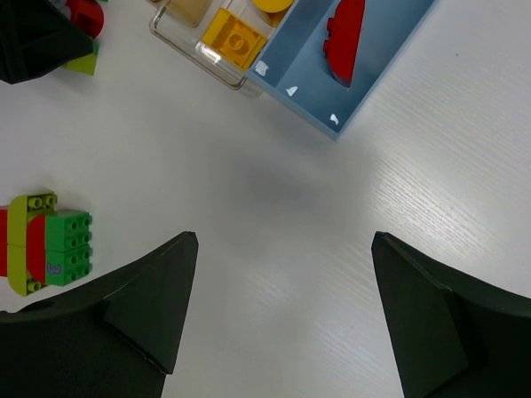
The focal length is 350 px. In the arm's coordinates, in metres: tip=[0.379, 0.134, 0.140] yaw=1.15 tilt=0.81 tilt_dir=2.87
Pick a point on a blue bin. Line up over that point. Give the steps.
Blue bin: at (290, 68)
Going straight down, the gripper lands at: (313, 203)
Error right in the image ≈ -0.017 m
Error up in the image ≈ 0.112 m
Image right, in the arm's axes = (cos(yaw), sin(yaw)) = (cos(1.15), sin(1.15)) = (0.408, 0.913)
Image up, in the arm's axes = (-sin(yaw), cos(yaw)) = (-0.913, 0.408)
Move = error right · image right + error up · image up = -0.017 · (0.408, 0.913) + 0.112 · (-0.913, 0.408) = (-0.109, 0.030) m
Target = tip + move = (0.379, 0.134) + (-0.109, 0.030) = (0.270, 0.164) m
Distance to move = √((-0.109)² + 0.030²) = 0.113 m
Lined up before the move (within 0.02 m)? 0.113 ≥ 0.02, so no
